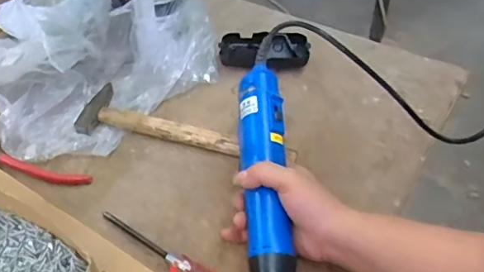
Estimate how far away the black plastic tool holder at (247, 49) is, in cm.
63.8
